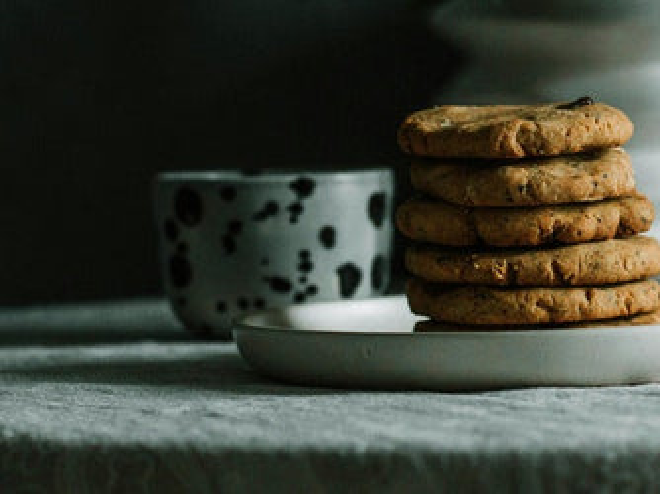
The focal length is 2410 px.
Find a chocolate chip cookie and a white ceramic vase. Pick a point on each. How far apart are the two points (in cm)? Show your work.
Chocolate chip cookie: pixel (522, 222), depth ≈ 70.9 cm
White ceramic vase: pixel (627, 70), depth ≈ 98.1 cm
Difference in the image plane ≈ 6.6 cm
Depth difference = 98.1 - 70.9 = 27.2 cm
Straight-line distance = √(difference in the image plane² + depth difference²) = √(6.6² + 27.2²) = 28.0 cm
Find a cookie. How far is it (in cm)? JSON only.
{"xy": [542, 263], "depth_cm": 70.7}
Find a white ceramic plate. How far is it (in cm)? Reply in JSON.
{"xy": [538, 354], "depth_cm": 68.0}
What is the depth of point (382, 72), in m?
1.151
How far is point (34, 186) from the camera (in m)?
1.120
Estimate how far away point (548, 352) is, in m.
0.680
